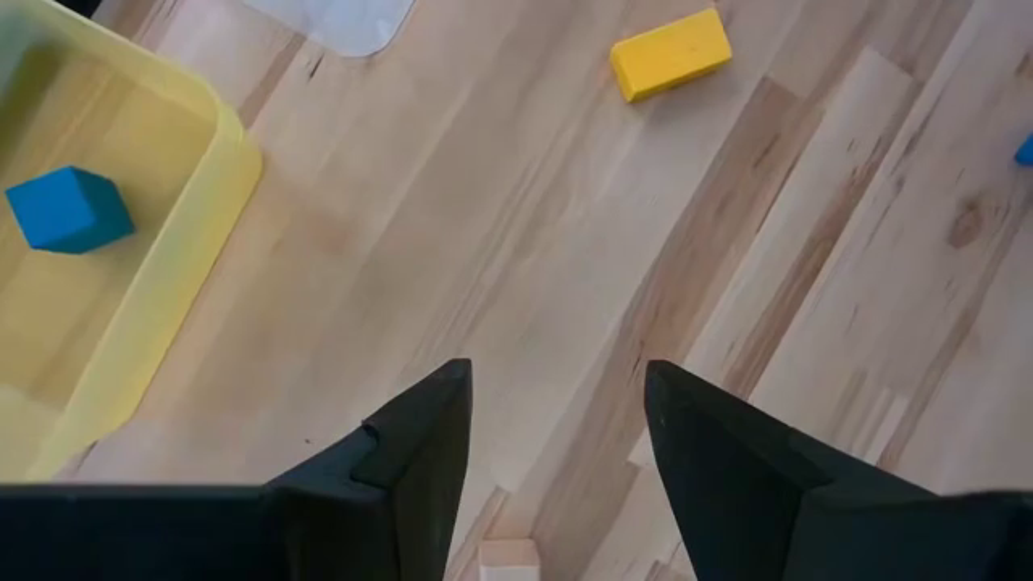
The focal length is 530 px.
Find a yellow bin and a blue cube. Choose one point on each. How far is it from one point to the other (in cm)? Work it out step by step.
Yellow bin: pixel (212, 162), depth ≈ 21.2 cm
Blue cube: pixel (70, 212), depth ≈ 23.2 cm
Difference in the image plane ≈ 7.8 cm
Depth difference = 23.2 - 21.2 = 2.0 cm
Total distance = √(difference in the image plane² + depth difference²) = √(7.8² + 2.0²) = 8.1 cm
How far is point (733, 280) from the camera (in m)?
0.29
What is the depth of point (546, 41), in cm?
28.4
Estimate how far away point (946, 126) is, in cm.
30.5
